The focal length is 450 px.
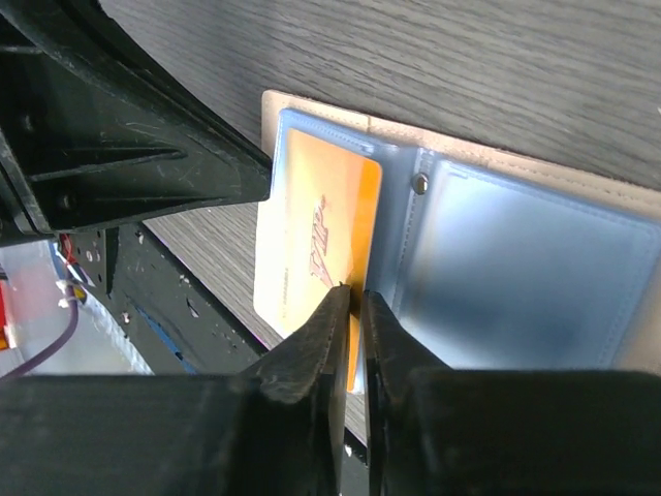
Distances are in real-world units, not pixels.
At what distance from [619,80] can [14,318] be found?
0.795m

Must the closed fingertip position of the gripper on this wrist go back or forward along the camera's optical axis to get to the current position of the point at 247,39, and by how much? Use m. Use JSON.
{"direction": "forward", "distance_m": 0.036}

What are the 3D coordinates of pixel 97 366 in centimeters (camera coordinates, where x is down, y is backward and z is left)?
(11.2, -43.6, 21.9)

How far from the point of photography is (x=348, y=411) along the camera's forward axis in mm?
192

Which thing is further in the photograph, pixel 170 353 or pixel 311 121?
pixel 170 353

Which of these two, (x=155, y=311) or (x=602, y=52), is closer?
(x=602, y=52)

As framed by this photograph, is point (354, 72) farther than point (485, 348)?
Yes

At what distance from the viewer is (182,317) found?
0.286m

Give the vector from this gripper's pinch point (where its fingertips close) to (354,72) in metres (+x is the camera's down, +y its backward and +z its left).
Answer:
(-0.076, 0.000, -0.001)

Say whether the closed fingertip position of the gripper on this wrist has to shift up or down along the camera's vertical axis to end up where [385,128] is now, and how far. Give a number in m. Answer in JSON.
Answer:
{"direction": "up", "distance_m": 0.056}

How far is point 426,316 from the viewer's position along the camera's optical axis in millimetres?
141

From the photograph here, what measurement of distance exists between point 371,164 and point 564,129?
5.7 centimetres

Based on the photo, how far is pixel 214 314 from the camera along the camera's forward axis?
0.841ft

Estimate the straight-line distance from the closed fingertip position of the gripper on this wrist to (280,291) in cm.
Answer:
5.6

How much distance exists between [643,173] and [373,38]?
0.088 metres

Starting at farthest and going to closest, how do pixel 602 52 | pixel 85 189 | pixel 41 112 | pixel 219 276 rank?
pixel 219 276 → pixel 85 189 → pixel 41 112 → pixel 602 52

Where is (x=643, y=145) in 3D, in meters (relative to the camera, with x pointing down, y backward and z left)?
(-0.023, -0.096, -0.071)

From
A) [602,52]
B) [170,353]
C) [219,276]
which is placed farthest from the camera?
[170,353]

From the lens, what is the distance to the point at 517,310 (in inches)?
4.69

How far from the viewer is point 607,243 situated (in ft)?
0.331

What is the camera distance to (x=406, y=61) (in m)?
0.135

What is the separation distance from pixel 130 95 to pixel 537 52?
0.395 ft

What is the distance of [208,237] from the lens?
24.4 cm

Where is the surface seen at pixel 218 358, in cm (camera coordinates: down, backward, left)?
(6.4, -26.4, 6.4)

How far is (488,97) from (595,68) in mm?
27

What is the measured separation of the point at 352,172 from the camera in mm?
148
